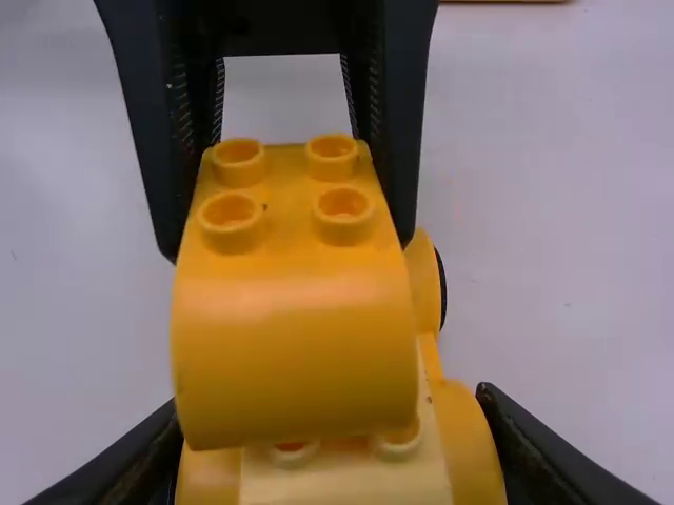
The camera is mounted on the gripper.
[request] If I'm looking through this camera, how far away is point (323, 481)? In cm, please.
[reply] 6.1
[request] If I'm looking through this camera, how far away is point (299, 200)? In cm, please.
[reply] 6.9
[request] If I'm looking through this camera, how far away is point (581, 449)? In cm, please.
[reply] 10.4
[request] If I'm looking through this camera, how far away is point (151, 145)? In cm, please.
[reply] 6.5
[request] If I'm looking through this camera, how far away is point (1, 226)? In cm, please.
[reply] 15.7
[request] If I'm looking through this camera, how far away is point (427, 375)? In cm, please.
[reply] 8.0
